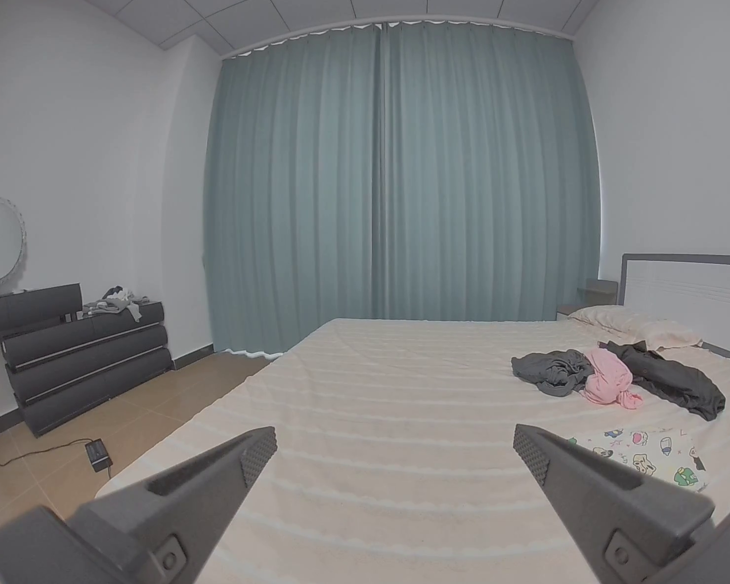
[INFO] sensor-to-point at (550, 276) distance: 1.63 meters
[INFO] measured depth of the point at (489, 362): 0.81 meters
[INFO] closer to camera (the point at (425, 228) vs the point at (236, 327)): the point at (425, 228)
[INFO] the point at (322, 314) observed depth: 1.98 meters
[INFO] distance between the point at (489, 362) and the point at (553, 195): 1.55 meters
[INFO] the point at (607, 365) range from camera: 0.48 meters
